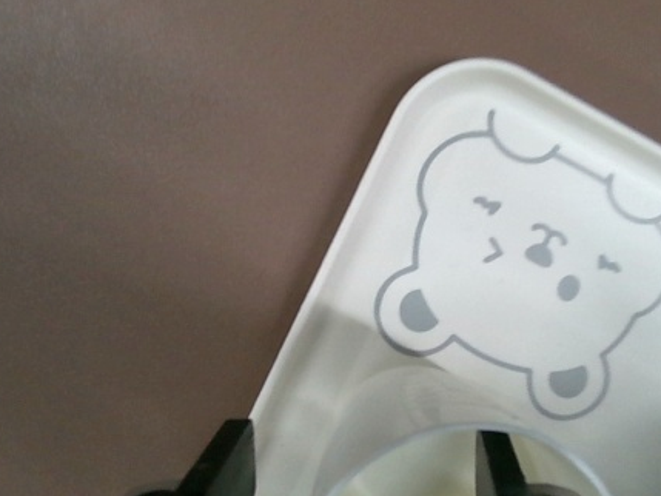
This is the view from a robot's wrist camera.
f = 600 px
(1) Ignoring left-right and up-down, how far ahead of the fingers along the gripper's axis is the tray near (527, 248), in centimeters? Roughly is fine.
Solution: 5cm
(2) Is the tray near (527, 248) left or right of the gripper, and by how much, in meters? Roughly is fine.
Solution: right: 0.05m
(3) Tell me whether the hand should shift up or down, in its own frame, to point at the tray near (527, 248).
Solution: up
